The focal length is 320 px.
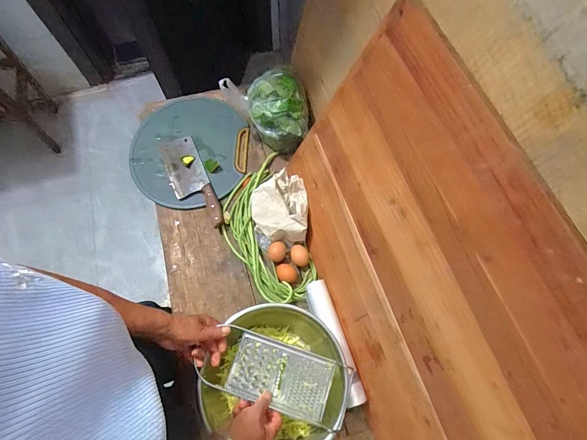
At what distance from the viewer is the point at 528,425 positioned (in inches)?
14.77

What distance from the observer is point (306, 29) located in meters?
0.822

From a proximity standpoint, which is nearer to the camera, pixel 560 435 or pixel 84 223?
pixel 560 435

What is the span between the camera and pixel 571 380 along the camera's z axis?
0.339 metres

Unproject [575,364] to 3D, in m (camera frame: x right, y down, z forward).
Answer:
(0.299, 0.153, 0.334)

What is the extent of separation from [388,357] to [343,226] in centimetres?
25.8

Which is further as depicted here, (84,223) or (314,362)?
(84,223)

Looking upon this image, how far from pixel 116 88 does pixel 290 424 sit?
1775 mm

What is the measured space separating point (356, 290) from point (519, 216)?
33.1cm

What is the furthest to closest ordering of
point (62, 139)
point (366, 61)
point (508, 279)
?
point (62, 139) → point (366, 61) → point (508, 279)

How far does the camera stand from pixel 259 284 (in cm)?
74.4

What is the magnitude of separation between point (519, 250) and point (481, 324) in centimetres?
11.5

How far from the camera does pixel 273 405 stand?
0.553 meters

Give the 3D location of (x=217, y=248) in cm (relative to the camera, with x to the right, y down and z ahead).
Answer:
(-18.7, 7.2, 77.9)

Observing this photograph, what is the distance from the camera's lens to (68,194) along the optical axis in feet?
4.841

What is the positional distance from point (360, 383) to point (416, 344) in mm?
183

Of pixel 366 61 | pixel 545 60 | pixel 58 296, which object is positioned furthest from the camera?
pixel 366 61

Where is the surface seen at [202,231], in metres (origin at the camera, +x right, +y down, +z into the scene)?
(-0.227, 0.030, 0.788)

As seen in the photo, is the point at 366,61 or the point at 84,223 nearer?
the point at 366,61

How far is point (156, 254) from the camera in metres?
1.339

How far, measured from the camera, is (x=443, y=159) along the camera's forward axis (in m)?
0.446

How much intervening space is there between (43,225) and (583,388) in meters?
1.784

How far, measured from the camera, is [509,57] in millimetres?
369
